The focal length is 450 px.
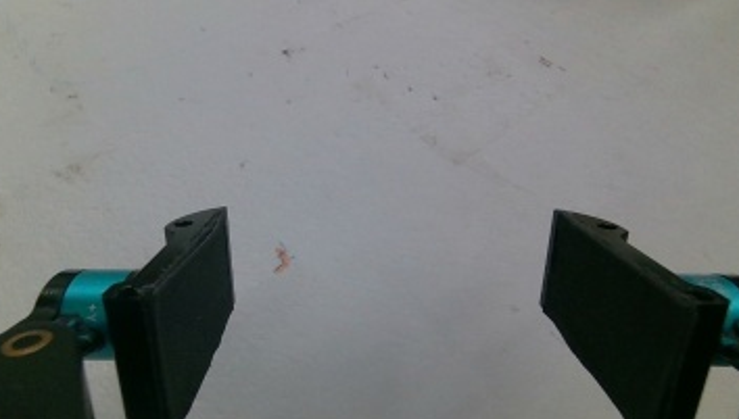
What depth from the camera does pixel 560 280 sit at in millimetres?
97

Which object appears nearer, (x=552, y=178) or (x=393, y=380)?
(x=393, y=380)

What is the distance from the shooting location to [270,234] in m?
0.18

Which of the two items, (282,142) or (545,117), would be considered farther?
(545,117)

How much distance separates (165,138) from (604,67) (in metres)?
0.24

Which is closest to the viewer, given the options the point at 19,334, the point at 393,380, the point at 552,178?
the point at 19,334

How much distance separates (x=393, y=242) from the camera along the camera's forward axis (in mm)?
181

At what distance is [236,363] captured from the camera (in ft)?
0.48

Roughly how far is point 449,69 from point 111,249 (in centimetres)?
19.1

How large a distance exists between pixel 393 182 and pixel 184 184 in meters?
0.09

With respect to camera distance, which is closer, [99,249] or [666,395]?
[666,395]

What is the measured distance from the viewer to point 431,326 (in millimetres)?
160

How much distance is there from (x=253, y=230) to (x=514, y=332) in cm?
10.5

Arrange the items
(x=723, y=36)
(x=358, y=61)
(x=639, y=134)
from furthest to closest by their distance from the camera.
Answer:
(x=723, y=36), (x=358, y=61), (x=639, y=134)

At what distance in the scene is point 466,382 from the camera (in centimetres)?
14.9

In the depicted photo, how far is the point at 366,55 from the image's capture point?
0.26 m

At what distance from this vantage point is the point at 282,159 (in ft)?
0.67

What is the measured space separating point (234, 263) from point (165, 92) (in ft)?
0.38

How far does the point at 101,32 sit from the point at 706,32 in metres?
0.37

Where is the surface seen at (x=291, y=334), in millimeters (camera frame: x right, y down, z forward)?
(-27, 43, 155)

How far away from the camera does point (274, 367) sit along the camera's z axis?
0.484ft

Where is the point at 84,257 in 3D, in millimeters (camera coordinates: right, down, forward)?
(-110, 19, 168)

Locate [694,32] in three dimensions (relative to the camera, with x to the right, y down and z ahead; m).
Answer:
(0.200, -0.109, 0.290)
